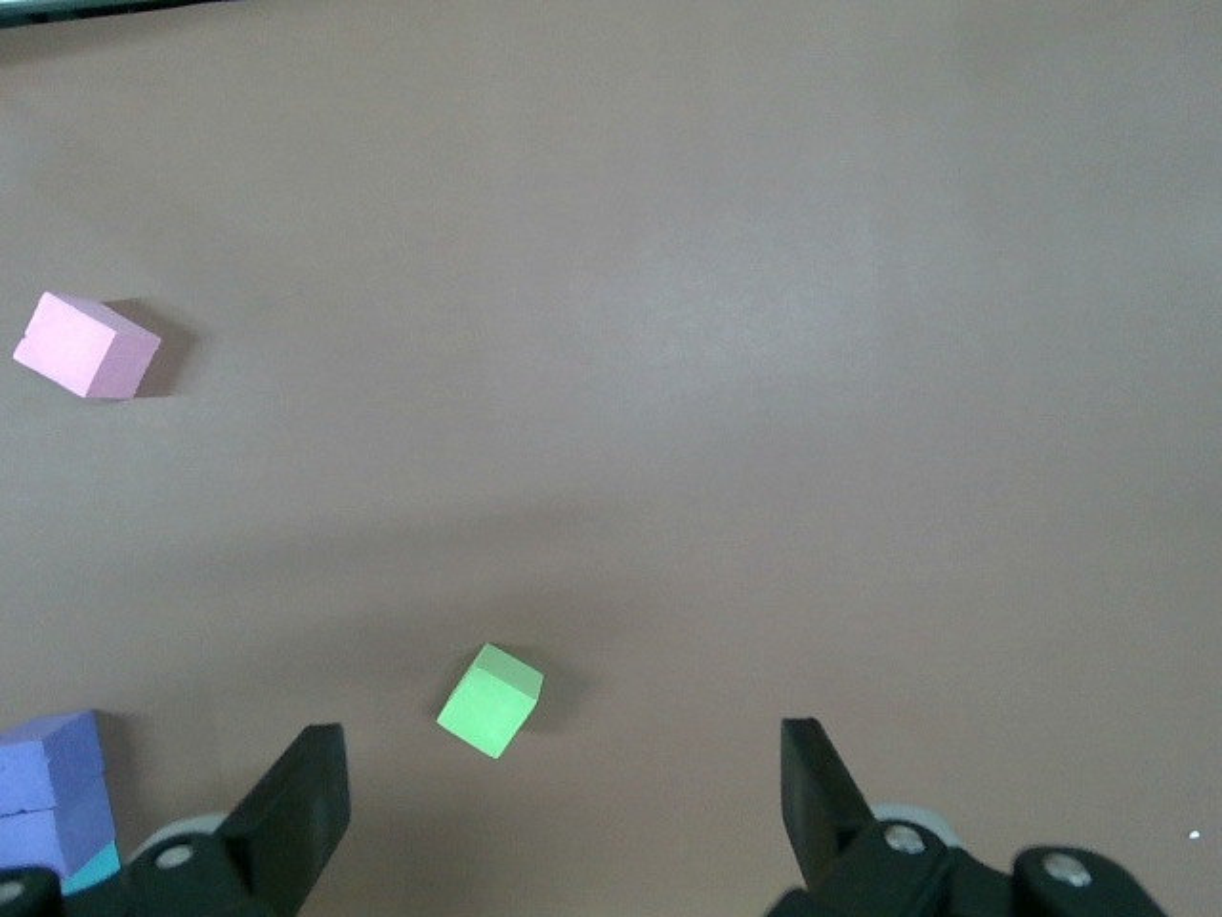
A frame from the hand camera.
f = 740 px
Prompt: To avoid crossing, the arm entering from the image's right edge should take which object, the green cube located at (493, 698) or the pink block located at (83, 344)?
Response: The green cube.

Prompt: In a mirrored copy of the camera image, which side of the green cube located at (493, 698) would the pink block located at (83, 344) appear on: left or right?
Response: Right.

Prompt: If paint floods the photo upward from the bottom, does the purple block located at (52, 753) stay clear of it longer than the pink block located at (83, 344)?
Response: No.

